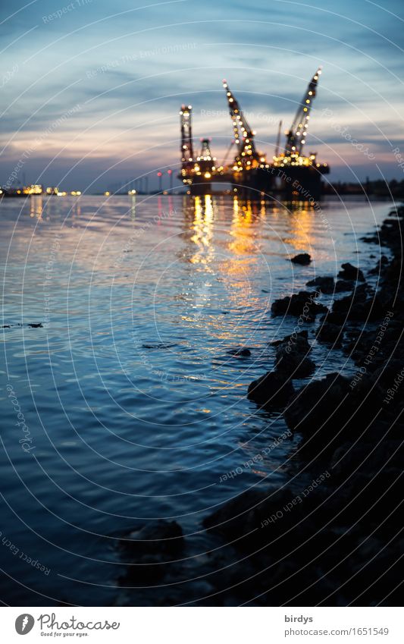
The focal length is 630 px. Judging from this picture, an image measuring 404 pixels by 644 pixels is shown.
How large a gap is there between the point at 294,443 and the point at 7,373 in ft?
23.5

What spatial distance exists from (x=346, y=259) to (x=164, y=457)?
3431 cm

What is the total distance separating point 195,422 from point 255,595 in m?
5.16

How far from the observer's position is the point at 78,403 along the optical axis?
12.5 m

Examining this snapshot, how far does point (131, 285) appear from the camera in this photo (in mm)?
29281

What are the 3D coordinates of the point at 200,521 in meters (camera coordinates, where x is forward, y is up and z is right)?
(8.09, -2.56, -0.02)

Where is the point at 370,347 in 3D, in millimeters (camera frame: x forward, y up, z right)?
(15875, -650, 4242)

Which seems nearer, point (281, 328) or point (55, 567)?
point (55, 567)

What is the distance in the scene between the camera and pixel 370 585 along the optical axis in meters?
6.62

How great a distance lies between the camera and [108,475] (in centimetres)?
955

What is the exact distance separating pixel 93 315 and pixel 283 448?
40.5ft

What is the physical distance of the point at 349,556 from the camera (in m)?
7.05

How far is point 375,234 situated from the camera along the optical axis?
5969cm

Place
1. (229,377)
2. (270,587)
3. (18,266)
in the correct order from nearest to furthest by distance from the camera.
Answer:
(270,587) → (229,377) → (18,266)

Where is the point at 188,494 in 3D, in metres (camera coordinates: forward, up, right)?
(8.89, -2.43, -0.19)

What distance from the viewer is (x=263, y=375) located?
1348 cm

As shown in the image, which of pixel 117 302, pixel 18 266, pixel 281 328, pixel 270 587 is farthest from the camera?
pixel 18 266

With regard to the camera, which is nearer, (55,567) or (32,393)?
(55,567)

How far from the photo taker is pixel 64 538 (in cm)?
778

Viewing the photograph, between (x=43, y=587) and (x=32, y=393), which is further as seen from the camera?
(x=32, y=393)

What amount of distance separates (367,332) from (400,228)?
38859 millimetres

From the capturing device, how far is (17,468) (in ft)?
32.1

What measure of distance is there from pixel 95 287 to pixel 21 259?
12879 millimetres
